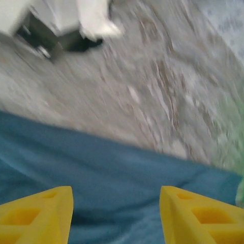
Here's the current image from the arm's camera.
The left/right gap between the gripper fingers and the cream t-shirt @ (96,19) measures 0.021m left.
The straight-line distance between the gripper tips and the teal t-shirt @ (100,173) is 0.208m.
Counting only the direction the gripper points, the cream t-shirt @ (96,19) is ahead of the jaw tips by 0.176m.
